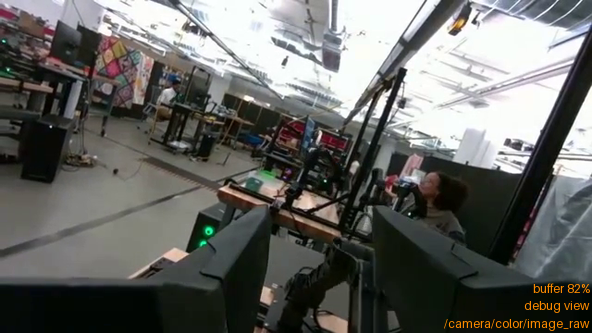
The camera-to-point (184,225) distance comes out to 3.2 m.
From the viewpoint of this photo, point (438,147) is 5.2 m away.
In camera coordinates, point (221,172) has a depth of 5.7 m.
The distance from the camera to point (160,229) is 2.9 m.
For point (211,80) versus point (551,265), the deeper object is point (211,80).
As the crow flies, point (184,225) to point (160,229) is 0.3 m.
